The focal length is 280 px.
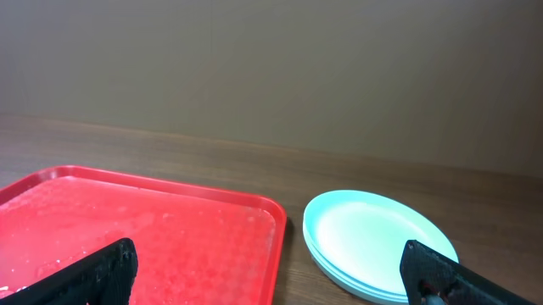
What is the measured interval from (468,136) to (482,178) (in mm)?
94

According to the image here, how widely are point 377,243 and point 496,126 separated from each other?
40.4cm

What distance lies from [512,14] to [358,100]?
0.937 feet

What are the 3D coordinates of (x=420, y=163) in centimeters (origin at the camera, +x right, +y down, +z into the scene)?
(33.5, 2.6, 60.6)

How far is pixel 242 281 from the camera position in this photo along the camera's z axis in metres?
0.30

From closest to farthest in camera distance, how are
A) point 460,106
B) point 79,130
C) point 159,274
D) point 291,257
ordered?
point 159,274, point 291,257, point 460,106, point 79,130

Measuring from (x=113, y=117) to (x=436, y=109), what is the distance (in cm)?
72.9

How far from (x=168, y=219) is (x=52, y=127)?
48.2 cm

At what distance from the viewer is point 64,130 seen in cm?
63.8

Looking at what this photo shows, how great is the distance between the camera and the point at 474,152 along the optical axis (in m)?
0.58

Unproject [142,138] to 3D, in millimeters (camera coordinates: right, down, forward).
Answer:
(-290, -30, 632)

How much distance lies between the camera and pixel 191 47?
57.0cm

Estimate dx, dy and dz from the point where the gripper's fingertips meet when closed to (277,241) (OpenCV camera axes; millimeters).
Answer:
(11, 80, 254)

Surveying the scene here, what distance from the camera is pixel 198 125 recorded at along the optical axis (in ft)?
2.12

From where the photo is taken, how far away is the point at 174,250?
333mm

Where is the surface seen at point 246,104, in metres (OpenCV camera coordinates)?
(-0.050, -0.103, 0.606)

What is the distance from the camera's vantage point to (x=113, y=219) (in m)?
0.37

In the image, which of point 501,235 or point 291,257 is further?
point 501,235

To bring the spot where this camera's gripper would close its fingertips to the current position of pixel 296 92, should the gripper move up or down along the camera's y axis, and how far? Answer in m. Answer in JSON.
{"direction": "up", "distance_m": 0.158}

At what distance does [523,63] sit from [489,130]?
13.0 cm

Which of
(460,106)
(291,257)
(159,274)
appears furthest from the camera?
(460,106)

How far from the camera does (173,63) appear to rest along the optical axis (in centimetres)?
58.9

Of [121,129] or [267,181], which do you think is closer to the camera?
[267,181]

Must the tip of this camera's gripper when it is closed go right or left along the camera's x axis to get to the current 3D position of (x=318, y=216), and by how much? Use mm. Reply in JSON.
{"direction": "right", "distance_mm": 71}

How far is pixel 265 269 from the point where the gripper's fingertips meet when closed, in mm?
247

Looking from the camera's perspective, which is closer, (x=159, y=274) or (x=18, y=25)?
(x=159, y=274)

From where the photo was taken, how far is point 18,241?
0.33 metres
